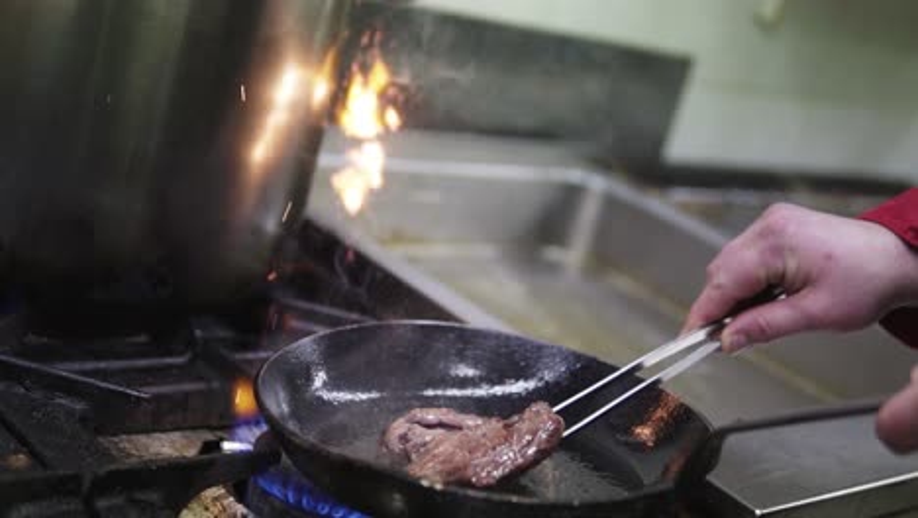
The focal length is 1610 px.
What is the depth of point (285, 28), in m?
1.248
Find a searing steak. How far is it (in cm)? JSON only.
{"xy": [471, 444], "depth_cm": 111.1}
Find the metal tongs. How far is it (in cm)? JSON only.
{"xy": [667, 352], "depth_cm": 117.8}
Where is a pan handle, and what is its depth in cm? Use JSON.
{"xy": [797, 416], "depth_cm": 106.1}
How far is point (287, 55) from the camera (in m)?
1.260
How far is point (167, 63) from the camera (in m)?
1.196
